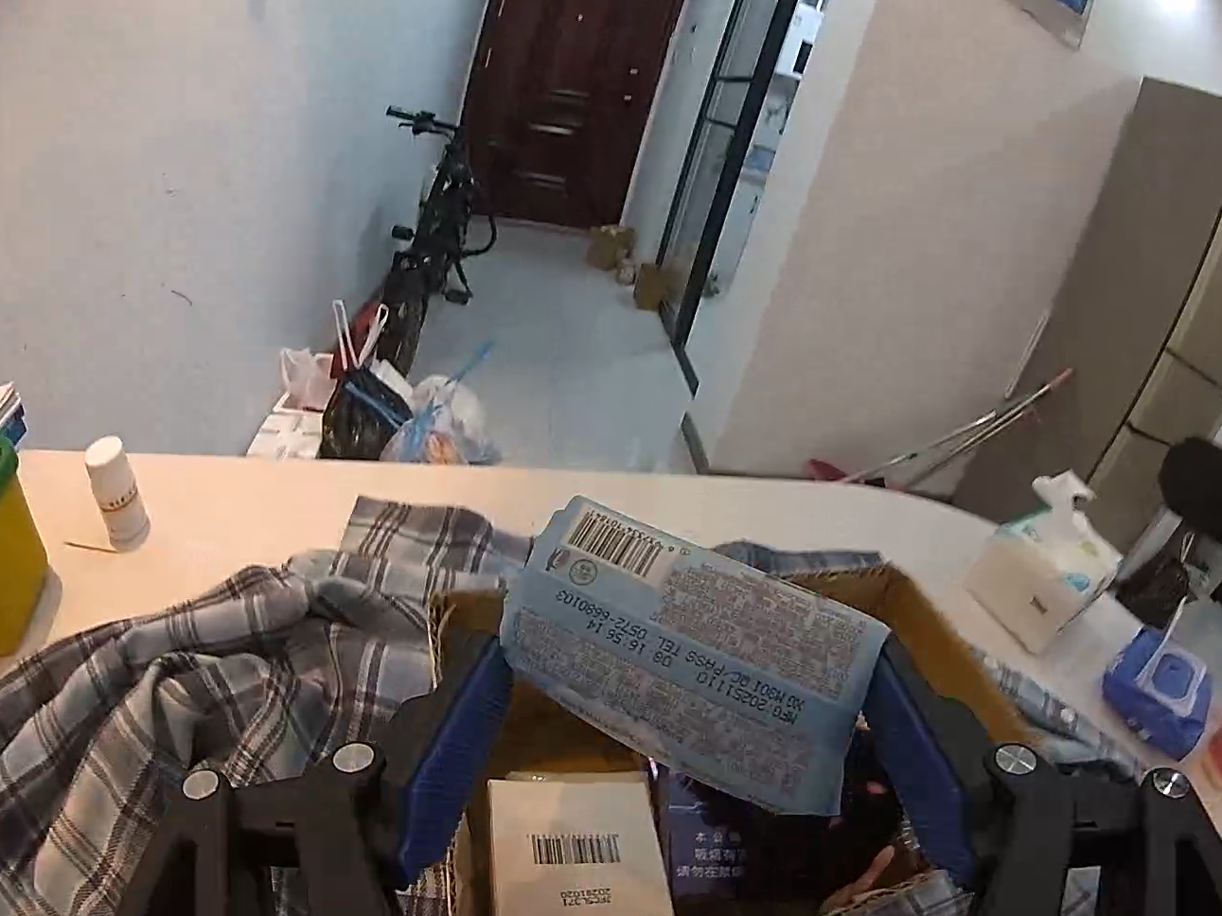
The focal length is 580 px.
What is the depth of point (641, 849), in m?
0.148
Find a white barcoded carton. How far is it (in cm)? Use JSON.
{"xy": [577, 861], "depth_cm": 13.9}
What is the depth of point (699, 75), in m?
2.483
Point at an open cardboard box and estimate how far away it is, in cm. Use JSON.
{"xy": [930, 615], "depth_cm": 24.4}
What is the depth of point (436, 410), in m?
1.315
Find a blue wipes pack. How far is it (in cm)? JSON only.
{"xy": [1159, 689], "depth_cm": 34.3}
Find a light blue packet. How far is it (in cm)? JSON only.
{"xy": [685, 656], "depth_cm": 10.4}
